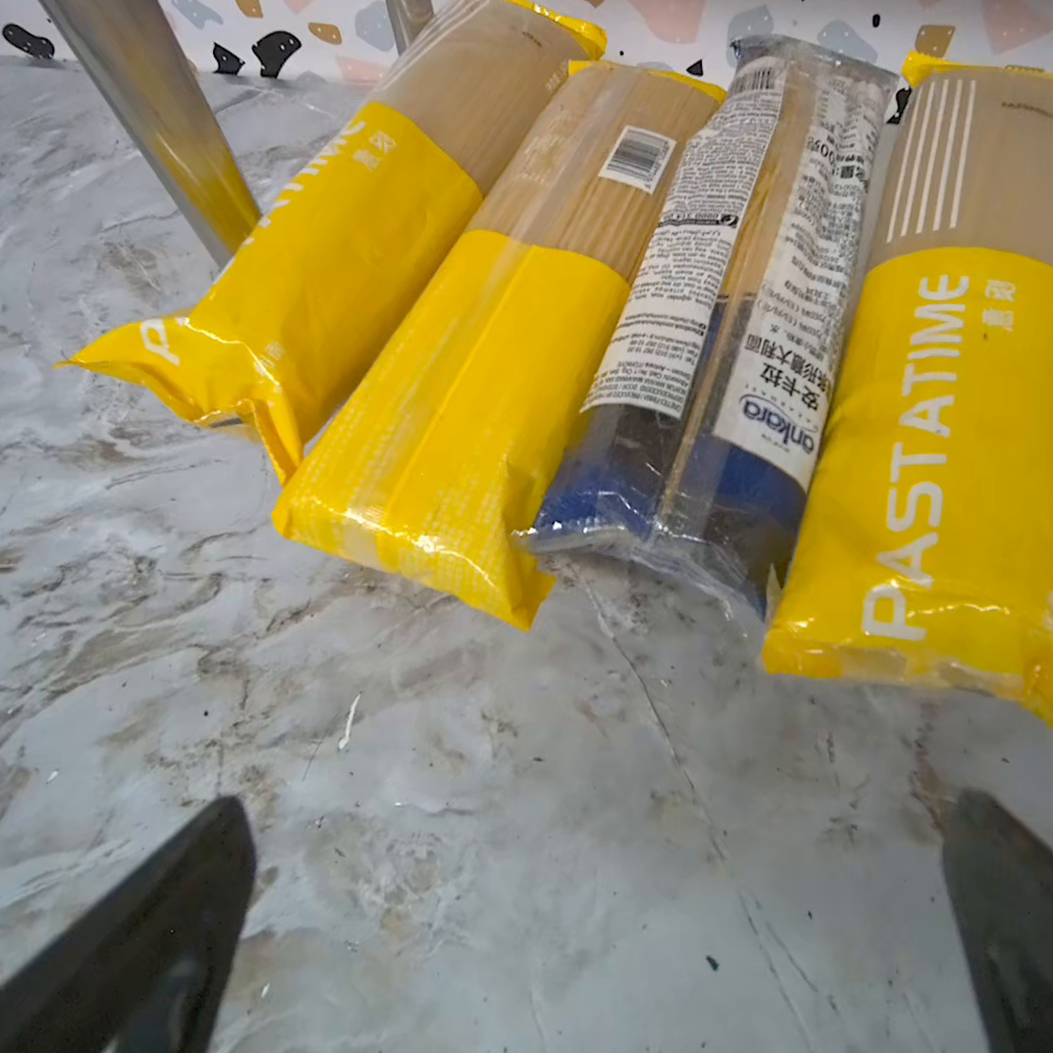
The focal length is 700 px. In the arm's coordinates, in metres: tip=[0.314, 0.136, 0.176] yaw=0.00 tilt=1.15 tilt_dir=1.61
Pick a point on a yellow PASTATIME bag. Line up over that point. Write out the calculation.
Yellow PASTATIME bag: pixel (940, 559)
Spot straight below the gripper: (633, 950)
Offset right in the picture ~ 0.084 m
Offset up in the picture ~ 0.068 m
Picture right, in the arm's axes = (cos(yaw), sin(yaw)) = (cos(0.00), sin(0.00)) = (1.000, 0.000)
Picture up, in the arm's axes = (-sin(yaw), cos(yaw)) = (0.000, 1.000)
Move = offset right * picture right + offset up * picture up = 0.084 * (1.000, 0.000) + 0.068 * (0.000, 1.000) = (0.084, 0.068) m
Goal = tip + move = (0.314, 0.136) + (0.084, 0.068) = (0.398, 0.204) m
Length of the move = sqrt(0.084**2 + 0.068**2) = 0.108 m
Lined up before the move (within 0.02 m)? 0.108 >= 0.02, so no
